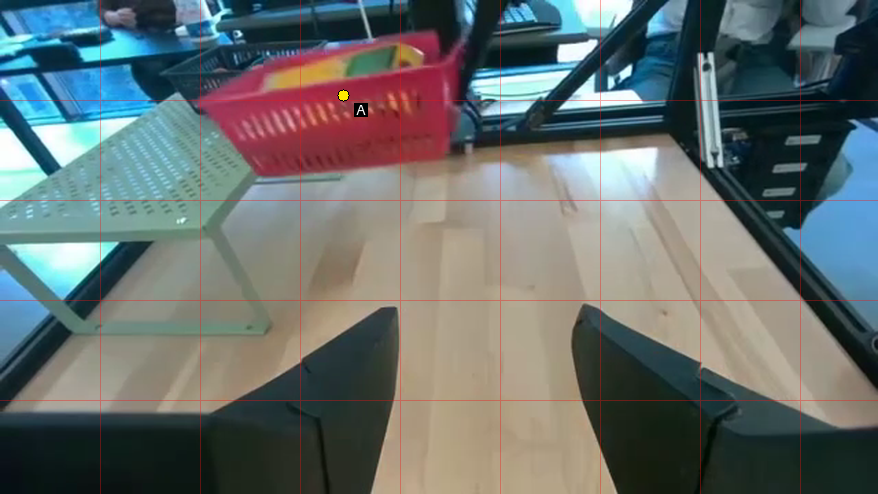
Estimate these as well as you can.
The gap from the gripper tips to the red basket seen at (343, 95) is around seven inches.
